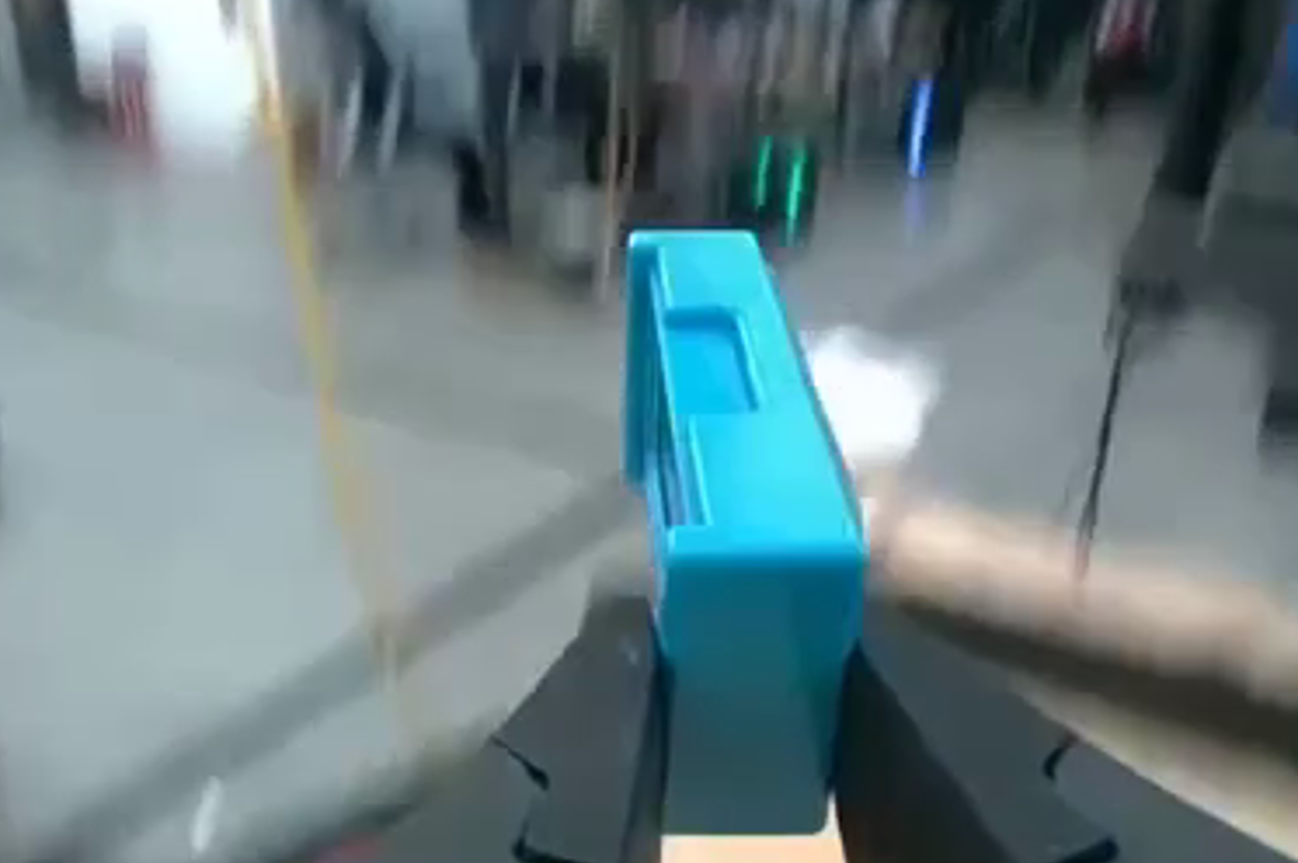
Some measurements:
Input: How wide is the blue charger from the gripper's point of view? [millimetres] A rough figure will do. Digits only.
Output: 17
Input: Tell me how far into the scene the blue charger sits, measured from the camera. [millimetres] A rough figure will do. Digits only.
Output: 97
